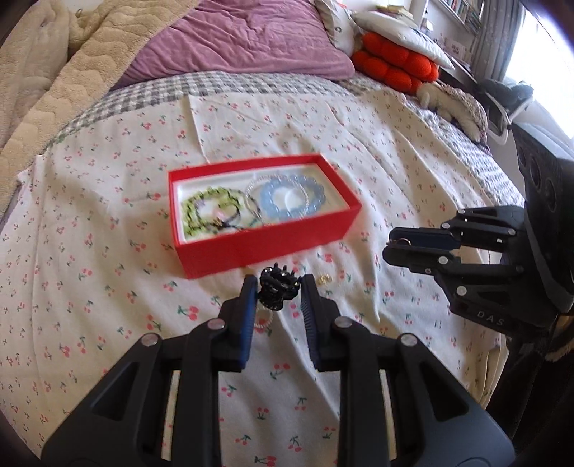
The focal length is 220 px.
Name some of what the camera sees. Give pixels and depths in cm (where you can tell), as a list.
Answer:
- green bracelet (201, 212)
- black hair clip (277, 289): 11.4 cm
- blue bracelet (291, 201)
- red box (266, 248): 19.6 cm

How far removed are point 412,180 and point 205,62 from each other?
563 millimetres

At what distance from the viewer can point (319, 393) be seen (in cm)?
14.4

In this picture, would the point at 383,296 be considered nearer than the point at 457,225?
No

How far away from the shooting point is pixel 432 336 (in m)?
0.177

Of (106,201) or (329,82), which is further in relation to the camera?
(329,82)

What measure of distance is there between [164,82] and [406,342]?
55.1 cm

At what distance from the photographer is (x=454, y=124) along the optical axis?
1.942 ft

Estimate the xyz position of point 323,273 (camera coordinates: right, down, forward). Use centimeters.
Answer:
(4.6, 4.8, 21.6)

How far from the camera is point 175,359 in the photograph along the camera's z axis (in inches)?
2.40

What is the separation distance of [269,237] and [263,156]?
16.0cm

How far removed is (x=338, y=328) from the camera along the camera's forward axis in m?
0.073

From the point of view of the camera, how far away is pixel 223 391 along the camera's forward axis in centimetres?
13.7

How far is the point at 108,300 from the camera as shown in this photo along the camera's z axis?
154 millimetres

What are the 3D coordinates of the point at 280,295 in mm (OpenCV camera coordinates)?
(2, 37, 115)

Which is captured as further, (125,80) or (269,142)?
(125,80)

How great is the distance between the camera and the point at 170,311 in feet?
0.533

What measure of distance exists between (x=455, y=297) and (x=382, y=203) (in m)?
0.223
